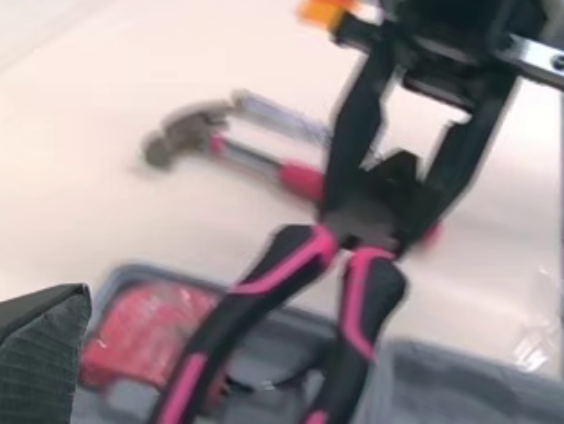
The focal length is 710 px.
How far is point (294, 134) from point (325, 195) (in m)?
0.224

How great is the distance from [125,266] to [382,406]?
0.131 metres

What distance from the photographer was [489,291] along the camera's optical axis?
394mm

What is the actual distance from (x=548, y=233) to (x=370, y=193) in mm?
226

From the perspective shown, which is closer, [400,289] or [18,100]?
[400,289]

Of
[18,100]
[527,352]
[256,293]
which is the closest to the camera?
[256,293]

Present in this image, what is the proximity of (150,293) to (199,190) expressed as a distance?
0.113m

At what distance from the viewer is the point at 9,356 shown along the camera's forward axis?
0.240 feet

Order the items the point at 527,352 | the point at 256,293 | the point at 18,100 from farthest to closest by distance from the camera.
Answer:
the point at 18,100, the point at 527,352, the point at 256,293

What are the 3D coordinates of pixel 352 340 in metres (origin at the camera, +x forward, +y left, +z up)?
(0.213, -0.021, -0.039)

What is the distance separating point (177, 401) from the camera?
195 mm

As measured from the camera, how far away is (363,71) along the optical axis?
0.266 metres

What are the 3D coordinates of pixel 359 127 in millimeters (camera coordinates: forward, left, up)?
(266, -28, 31)

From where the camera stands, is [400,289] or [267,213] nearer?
[400,289]

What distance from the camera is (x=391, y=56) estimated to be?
10.44 inches

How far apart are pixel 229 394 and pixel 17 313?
220mm

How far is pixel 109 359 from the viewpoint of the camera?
28.0 cm

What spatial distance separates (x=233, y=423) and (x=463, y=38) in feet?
0.551

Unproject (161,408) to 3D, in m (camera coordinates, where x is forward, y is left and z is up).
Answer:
(0.194, 0.034, -0.055)

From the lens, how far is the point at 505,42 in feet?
0.811

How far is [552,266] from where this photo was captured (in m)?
0.425

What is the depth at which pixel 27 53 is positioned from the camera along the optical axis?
0.498 metres
